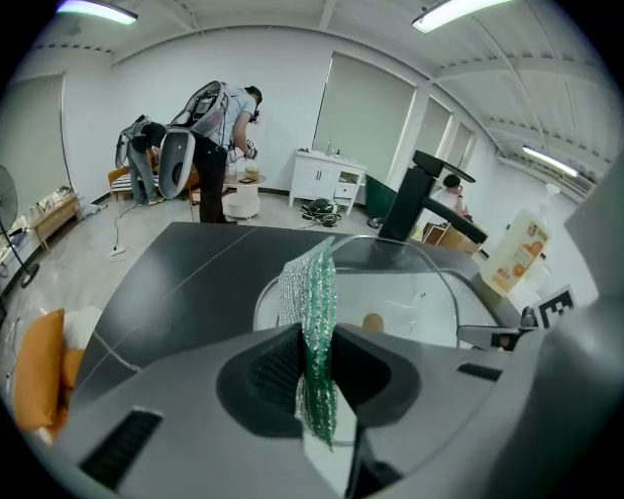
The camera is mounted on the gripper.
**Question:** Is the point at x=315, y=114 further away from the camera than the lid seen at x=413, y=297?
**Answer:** Yes

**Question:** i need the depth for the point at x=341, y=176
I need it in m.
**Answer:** Around 2.080 m

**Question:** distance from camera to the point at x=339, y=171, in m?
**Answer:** Around 1.949 m

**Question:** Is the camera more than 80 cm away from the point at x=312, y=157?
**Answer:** Yes

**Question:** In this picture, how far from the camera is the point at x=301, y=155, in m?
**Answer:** Around 1.755 m

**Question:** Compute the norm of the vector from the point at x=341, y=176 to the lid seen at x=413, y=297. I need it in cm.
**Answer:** Around 216.7 cm

